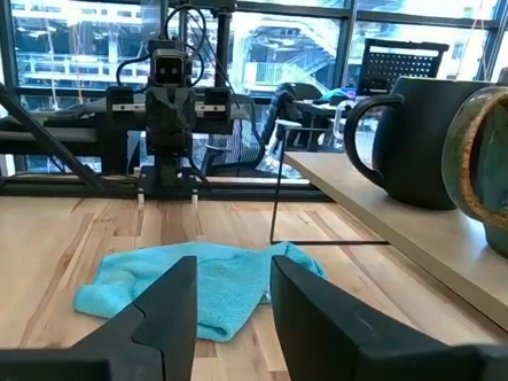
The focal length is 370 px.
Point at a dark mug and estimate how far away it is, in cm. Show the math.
Location: (423, 101)
Endpoints: (392, 196), (424, 79)
Span in the image = sqrt((424 - 392)^2 + (196 - 79)^2) = 121 px
True span ≈ 10.1 cm
Depth = focal length * true span / span in the image = 370 * 10.1 / 121 = 30.9 cm
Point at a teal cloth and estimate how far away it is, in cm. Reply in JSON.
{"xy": [233, 274], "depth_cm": 44.8}
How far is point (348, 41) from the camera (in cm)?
363.0
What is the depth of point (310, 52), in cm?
361.6
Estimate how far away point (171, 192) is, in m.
0.772
